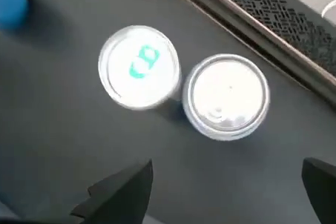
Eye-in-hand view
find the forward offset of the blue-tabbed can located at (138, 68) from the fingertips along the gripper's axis 6.8 centimeters
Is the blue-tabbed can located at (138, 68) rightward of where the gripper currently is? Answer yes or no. no
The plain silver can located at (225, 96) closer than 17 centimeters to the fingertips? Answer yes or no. yes
